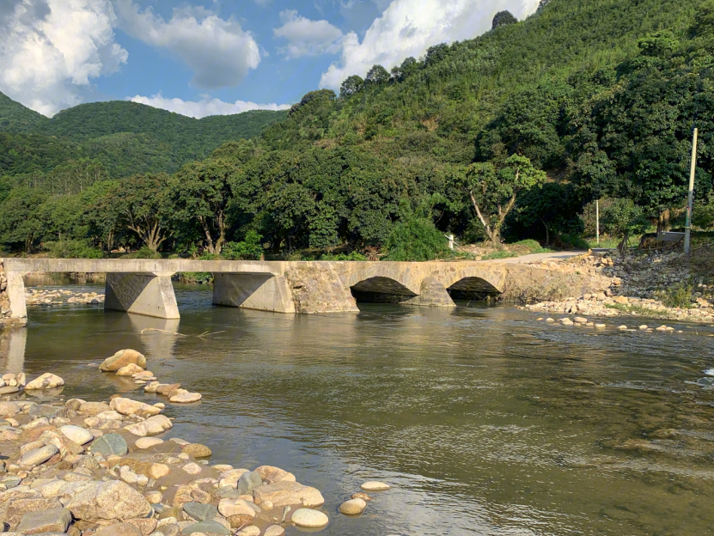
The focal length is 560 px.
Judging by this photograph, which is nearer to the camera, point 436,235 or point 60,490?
point 60,490

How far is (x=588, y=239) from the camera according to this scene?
52.8m

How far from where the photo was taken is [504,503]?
8.10 m

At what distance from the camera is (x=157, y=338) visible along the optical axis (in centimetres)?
2292

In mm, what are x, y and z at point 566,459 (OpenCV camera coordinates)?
(3614, 3311, 9912)

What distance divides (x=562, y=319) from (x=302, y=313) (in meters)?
13.7

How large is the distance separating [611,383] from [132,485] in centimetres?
1263

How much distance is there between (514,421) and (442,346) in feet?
30.3

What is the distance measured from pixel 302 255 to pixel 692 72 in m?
31.8

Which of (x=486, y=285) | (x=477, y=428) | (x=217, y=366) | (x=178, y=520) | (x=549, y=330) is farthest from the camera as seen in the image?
(x=486, y=285)

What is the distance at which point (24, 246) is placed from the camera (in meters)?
71.2

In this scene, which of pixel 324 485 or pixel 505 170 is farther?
pixel 505 170

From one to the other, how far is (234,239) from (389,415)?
46094 millimetres

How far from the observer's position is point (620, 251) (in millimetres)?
38382

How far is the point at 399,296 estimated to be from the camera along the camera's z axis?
3765cm

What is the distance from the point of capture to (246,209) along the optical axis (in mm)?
50001

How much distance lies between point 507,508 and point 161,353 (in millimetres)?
14640

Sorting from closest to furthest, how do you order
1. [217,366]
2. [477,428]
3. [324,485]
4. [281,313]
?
[324,485] → [477,428] → [217,366] → [281,313]

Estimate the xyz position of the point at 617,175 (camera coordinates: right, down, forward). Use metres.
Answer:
(18.03, -6.41, 40.43)

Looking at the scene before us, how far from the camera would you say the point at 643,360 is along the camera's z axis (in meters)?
18.7

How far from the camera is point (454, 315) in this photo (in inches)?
1228

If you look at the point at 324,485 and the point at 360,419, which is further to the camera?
the point at 360,419

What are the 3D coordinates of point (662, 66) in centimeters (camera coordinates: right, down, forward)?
(3102, -2049, 5969)
